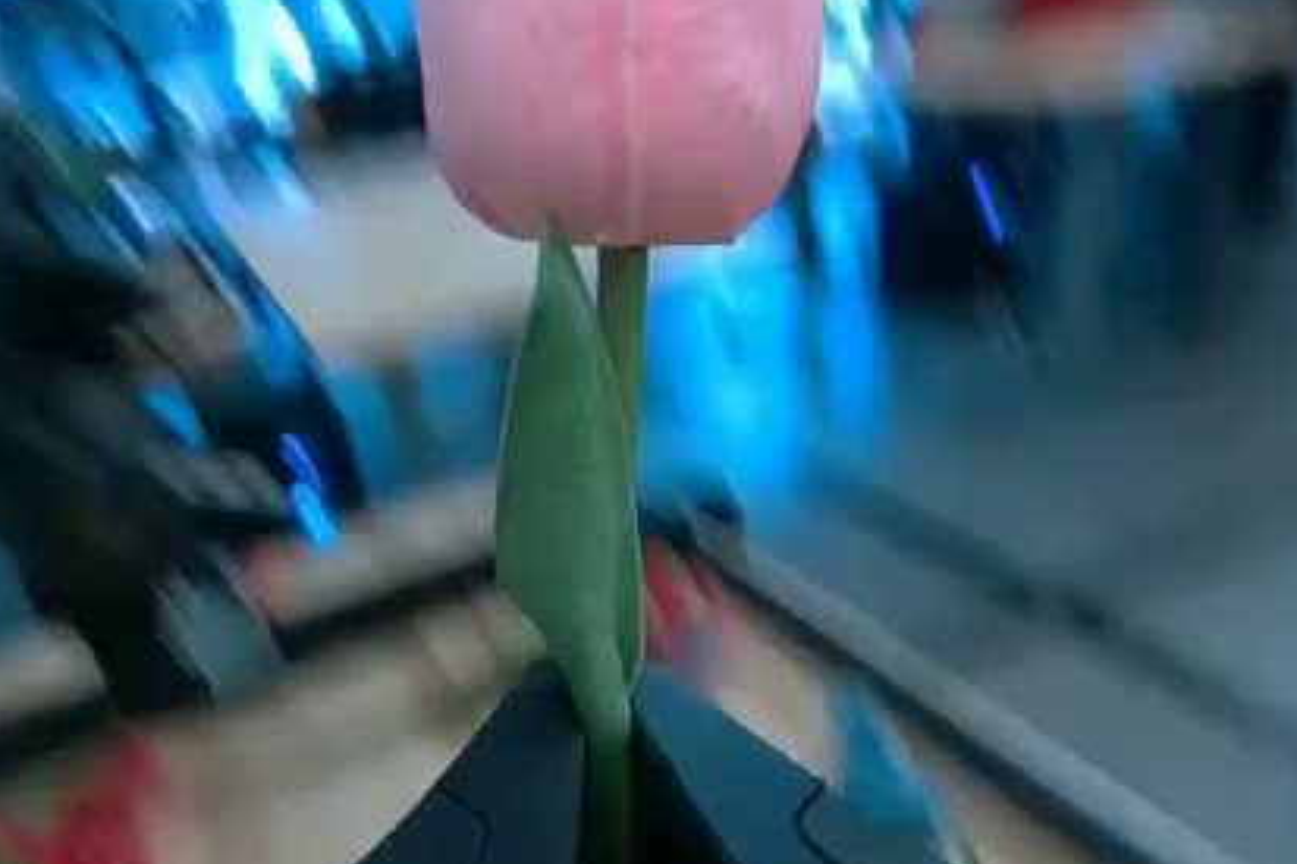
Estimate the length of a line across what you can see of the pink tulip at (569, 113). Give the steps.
Physical size ≈ 3.4 cm
Endpoints: (428, 113), (811, 113)
Apparent size = 811 − 428 = 383 px
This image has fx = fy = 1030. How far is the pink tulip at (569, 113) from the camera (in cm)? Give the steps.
Distance from the camera = focal length × physical size / apparent size = 1030 × 3.4 / 383 = 9.1 cm
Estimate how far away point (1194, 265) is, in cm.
285.1
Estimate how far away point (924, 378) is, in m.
3.264
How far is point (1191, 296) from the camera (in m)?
2.889
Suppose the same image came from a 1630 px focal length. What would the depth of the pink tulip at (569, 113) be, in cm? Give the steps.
Distance from the camera = focal length × physical size / apparent size = 1630 × 3.4 / 383 = 14.5 cm
